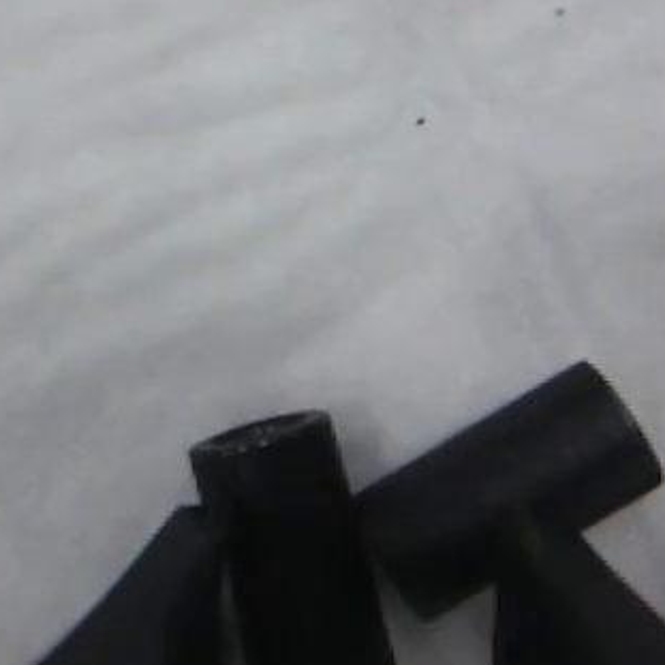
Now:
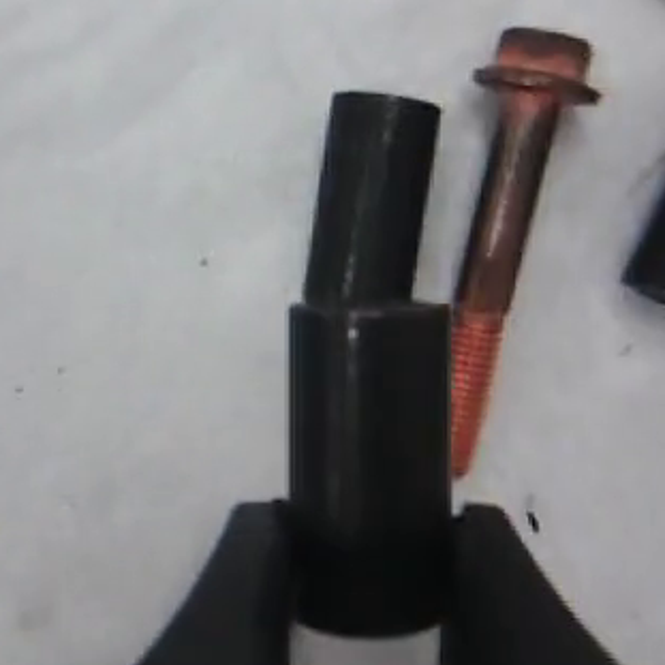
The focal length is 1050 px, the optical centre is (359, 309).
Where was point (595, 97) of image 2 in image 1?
out of view
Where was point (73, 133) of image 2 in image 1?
[227, 354]
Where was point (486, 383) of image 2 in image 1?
out of view
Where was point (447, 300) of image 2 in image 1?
out of view
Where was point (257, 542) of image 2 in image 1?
on the gripper
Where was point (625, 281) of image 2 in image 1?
out of view
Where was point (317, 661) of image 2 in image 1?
out of view
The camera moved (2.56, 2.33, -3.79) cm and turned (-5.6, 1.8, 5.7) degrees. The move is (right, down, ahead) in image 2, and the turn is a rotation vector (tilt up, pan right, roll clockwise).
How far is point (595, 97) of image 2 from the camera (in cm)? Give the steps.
Match in image 1: out of view, so can't triangulate
Depth ≈ 16.8 cm
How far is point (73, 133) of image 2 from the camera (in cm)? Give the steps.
Match in image 1: (227, 354)
Lens distortion: small
Corrected for the turn = (227, 354) rotated by (5.6, -1.8, -5.7) degrees = (193, 266)
Parallax in y = 266 - 133 = 133 px
Pixels from centre = 266 - 309 = -43 px
Depth = (focal length * move down - pixels from centre * move ahead) / parallax = (1050 * 2.33 - (-43) * (-3.79)) / 133 = (2446.5 - 162.97) / 133 = 2283.53 / 133 = 17.2 cm
